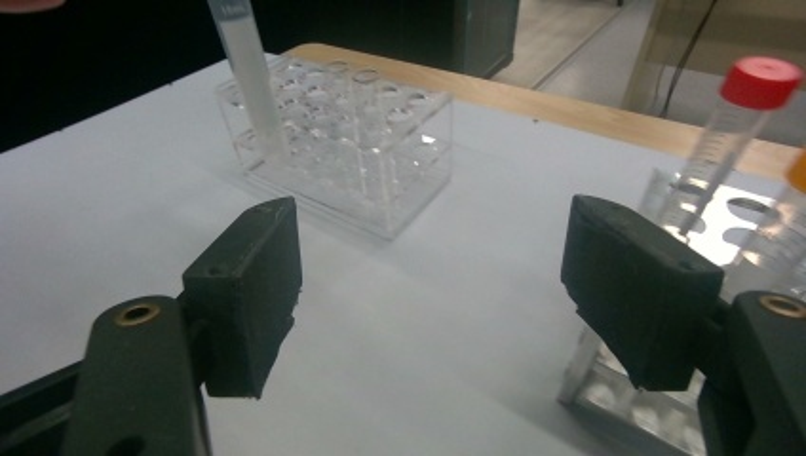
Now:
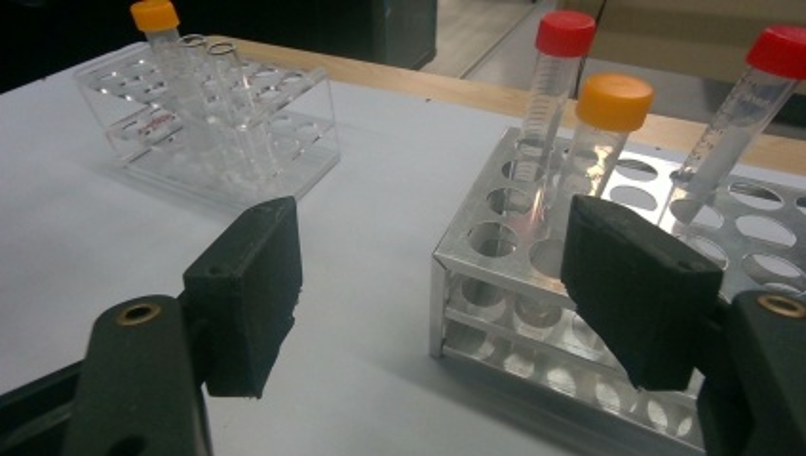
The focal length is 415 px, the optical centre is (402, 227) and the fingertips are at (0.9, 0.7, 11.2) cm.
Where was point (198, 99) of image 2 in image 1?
[330, 119]
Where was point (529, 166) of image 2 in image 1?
[681, 215]
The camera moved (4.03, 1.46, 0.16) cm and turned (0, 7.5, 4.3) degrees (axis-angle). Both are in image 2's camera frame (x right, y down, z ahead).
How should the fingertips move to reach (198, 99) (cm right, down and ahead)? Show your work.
Same point in image 1: (330, 119)
Lens distortion: small
Corrected for the turn = (330, 119) rotated by (0, -7.5, -4.3) degrees = (264, 123)
Disparity in x = 264 - 198 = 66 px
Pixels from centre = 264 - 402 = -138 px
Depth = (focal length · move right - pixels from centre · move ahead) / disparity = (415 · 4.03 - (-138) · 0.16) / 66 = (1672.45 - (-22.08)) / 66 = 1694.53 / 66 = 25.7 cm
Right of the camera ≈ -12.7 cm
Down from the camera ≈ -8.0 cm
From the fingertips = (right, down, depth) - fingertips = (-12.7, -8.0, 25.7) - (0.9, 0.7, 11.2) = (-13.6, -8.7, 14.5) cm
If I closed now, would that point be between the fingertips? no
